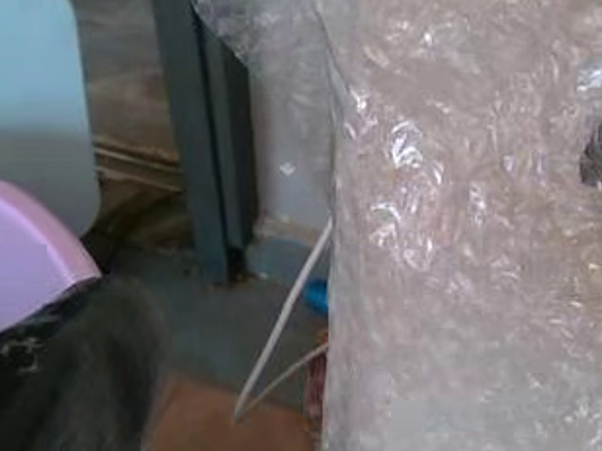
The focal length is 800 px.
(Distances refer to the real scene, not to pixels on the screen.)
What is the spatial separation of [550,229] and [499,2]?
0.046 meters

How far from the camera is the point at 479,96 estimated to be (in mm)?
151

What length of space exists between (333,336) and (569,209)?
0.107m

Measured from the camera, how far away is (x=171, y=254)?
112.2 cm

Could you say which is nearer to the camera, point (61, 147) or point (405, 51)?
point (405, 51)

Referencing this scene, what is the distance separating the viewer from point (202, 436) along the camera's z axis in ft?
3.100

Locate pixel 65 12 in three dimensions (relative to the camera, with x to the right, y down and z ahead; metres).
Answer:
(-0.123, -0.112, 0.437)

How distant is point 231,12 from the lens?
211 mm

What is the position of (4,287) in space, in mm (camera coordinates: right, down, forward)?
(-135, 29, 375)

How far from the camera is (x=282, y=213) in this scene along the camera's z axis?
100.7cm

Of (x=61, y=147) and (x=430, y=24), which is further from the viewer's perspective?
(x=61, y=147)

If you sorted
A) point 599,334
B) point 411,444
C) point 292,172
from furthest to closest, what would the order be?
1. point 292,172
2. point 411,444
3. point 599,334

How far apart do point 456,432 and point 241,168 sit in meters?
0.764

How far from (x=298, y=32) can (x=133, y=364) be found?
0.125m

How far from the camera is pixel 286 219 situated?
101.0 centimetres

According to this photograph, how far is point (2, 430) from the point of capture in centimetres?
6.6

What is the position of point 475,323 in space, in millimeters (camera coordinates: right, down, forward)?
(41, 23, 180)

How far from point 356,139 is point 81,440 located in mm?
127

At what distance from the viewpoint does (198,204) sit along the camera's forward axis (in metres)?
0.988

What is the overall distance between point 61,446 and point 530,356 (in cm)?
12.9

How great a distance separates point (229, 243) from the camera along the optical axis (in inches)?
40.35

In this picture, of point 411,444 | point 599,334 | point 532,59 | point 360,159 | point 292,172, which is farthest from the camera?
point 292,172

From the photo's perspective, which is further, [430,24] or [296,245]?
[296,245]
